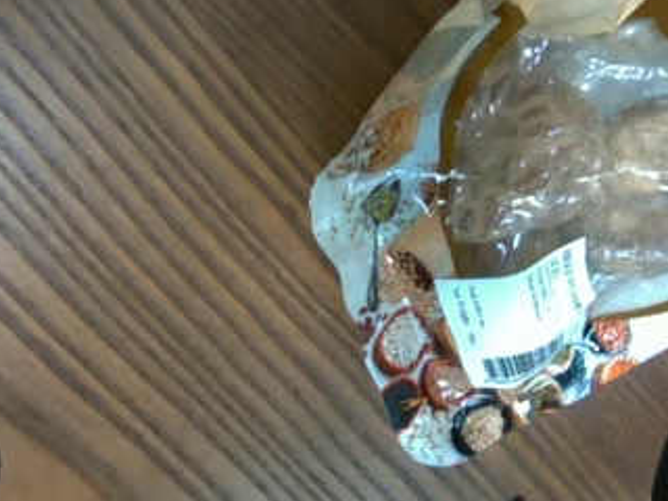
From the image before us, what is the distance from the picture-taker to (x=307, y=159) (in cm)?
18.3

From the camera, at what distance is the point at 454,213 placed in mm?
158

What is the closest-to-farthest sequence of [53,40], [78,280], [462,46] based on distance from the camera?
1. [462,46]
2. [53,40]
3. [78,280]

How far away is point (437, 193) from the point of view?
0.157 metres

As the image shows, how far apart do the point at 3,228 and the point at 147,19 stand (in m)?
0.069

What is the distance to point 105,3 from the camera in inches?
6.47

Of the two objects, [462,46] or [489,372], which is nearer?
[462,46]

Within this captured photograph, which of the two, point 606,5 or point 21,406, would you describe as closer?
point 606,5

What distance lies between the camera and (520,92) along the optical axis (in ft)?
0.484

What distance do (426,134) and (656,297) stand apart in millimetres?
100

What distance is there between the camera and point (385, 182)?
15.9 centimetres

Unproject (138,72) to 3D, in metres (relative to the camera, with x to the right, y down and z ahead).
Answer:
(-0.050, -0.046, 0.171)

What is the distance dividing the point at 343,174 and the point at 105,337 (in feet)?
0.302

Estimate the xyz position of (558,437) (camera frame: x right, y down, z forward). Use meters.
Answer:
(0.073, 0.061, 0.224)

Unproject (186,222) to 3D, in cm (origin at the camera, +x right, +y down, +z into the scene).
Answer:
(-4.1, -0.8, 18.6)

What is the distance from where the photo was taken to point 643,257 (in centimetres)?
17.1

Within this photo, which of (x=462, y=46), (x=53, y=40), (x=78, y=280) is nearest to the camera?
(x=462, y=46)

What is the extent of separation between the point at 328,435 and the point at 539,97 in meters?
0.122

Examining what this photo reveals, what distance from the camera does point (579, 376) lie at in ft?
0.689

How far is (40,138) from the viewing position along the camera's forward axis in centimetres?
17.5

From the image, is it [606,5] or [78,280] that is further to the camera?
[78,280]

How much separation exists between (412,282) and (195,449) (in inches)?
3.56

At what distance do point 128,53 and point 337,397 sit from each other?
0.116m
